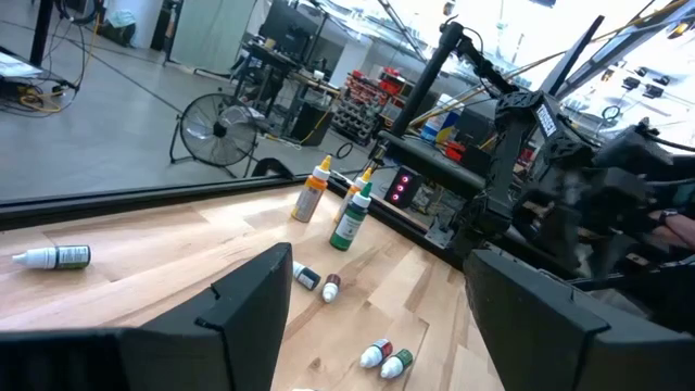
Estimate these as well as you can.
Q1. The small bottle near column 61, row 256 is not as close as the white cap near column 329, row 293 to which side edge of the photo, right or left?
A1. right

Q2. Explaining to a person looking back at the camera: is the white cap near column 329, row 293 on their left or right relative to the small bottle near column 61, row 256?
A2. left

